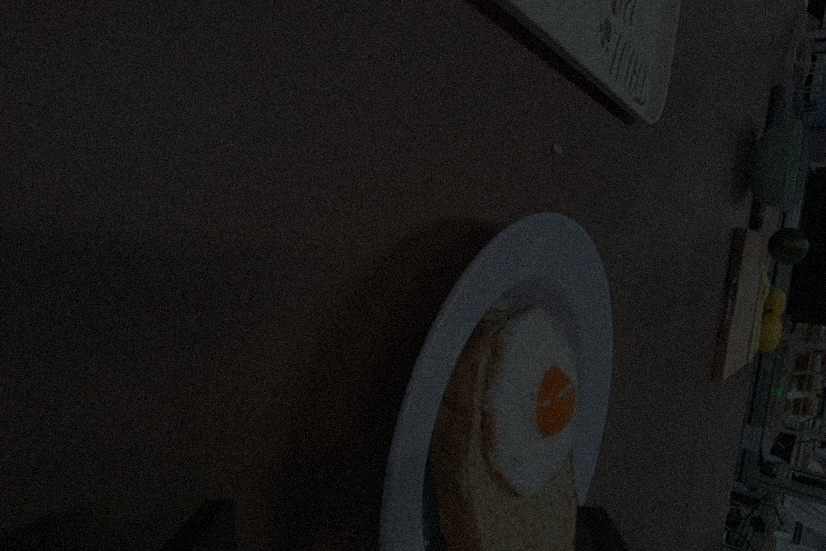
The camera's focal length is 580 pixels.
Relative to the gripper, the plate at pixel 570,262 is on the right.
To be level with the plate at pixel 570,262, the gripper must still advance 13.9cm.
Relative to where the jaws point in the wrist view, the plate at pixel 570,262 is 7.9cm up.
